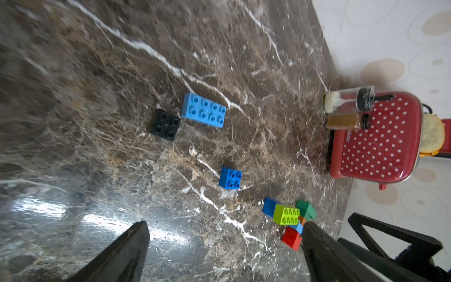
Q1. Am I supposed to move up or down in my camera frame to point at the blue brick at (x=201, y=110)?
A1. Camera frame says up.

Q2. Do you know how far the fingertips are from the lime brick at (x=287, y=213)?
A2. Looks like 10.5 inches.

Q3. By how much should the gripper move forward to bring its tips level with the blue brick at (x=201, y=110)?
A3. 6.3 inches forward.

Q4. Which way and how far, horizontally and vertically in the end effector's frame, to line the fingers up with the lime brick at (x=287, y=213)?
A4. It's 5.0 inches right and 6.9 inches down in the gripper's frame.

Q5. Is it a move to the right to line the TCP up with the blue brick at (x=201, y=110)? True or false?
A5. False.

